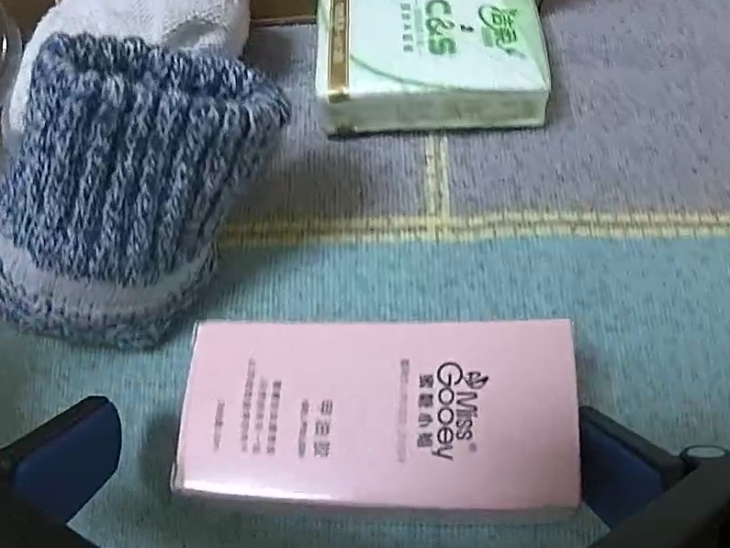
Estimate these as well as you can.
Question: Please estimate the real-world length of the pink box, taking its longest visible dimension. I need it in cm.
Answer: 7.5 cm

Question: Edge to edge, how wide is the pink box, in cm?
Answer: 3.5 cm

